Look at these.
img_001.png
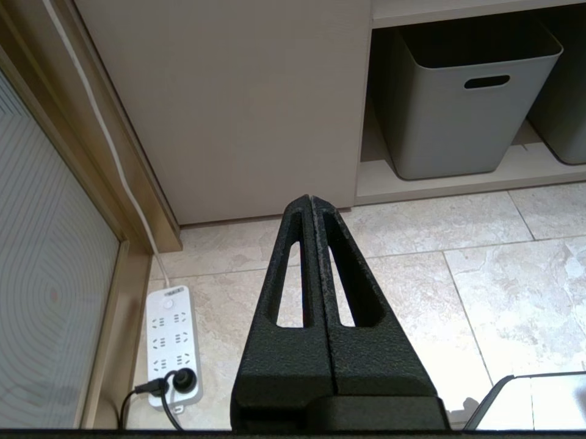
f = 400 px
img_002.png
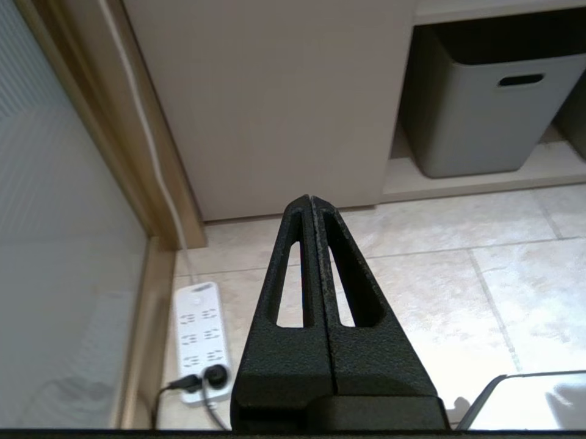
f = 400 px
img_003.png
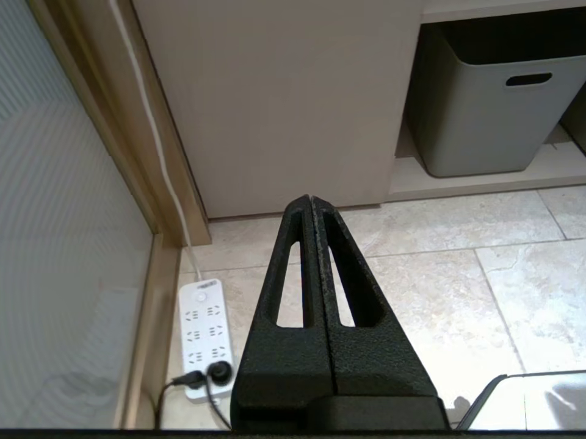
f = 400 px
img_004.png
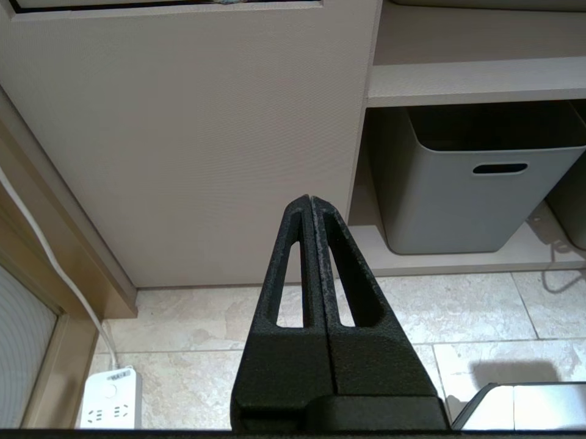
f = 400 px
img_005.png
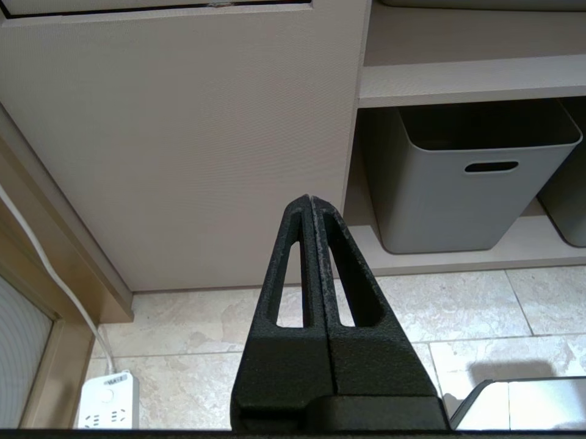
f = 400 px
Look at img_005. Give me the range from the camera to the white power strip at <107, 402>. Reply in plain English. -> 25.9 inches.
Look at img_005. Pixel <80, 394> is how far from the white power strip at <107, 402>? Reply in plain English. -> Best guess: 3.0 inches.
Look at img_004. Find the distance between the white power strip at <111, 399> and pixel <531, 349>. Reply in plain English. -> 30.0 inches
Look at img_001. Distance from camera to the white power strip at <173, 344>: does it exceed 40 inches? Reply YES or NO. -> NO
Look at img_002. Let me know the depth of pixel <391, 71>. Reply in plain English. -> 26.0 inches from the camera.
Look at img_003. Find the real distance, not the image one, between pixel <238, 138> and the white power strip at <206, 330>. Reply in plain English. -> About 14.4 inches.
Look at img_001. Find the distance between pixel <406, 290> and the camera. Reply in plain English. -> Estimated at 32.4 inches.
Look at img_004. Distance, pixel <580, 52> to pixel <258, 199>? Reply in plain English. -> Roughly 18.8 inches.
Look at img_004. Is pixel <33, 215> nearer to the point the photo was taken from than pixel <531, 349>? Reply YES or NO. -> YES
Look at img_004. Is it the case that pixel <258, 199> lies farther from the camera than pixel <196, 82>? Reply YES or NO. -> YES
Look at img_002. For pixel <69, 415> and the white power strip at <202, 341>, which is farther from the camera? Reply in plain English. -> Looks like the white power strip at <202, 341>.
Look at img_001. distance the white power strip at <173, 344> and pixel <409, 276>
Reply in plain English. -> My estimate is 19.5 inches.
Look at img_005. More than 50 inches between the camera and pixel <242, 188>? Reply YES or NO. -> NO
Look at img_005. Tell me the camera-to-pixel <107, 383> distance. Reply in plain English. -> Pixel <107, 383> sits about 26.8 inches away.
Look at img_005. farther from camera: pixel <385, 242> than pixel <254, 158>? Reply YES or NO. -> YES
